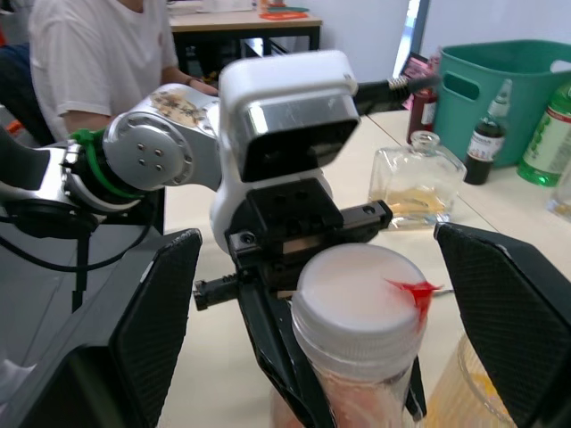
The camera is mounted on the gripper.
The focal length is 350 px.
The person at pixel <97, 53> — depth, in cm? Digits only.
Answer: 78.1
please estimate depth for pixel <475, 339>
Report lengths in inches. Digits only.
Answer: 3.2
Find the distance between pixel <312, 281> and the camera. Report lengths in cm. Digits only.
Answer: 10.5
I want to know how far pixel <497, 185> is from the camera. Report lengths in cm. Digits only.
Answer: 50.7
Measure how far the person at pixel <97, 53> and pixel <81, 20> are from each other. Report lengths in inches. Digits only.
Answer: 2.7
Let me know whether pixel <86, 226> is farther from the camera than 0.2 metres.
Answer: Yes
